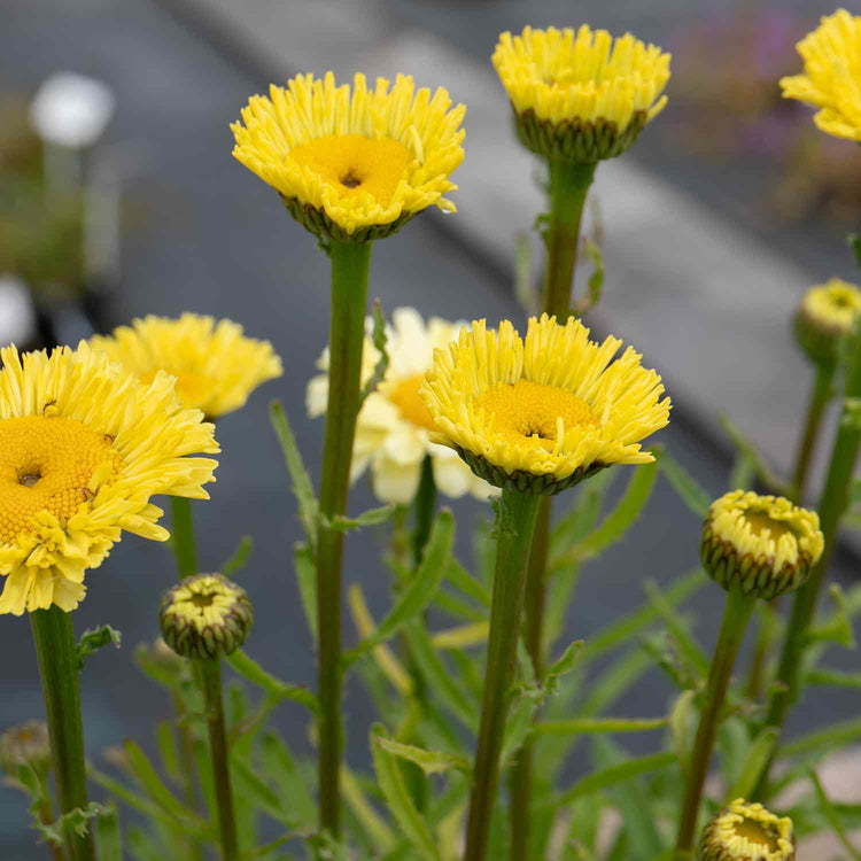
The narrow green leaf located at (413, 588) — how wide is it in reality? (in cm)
0.6 centimetres
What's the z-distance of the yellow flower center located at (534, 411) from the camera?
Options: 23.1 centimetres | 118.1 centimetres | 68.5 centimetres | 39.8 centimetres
39.8 centimetres
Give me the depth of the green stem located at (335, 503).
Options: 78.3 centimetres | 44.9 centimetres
44.9 centimetres
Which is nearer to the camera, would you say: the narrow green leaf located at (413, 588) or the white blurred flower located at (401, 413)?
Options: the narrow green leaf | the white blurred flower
the narrow green leaf
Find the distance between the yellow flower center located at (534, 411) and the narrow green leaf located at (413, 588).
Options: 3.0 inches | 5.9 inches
3.0 inches
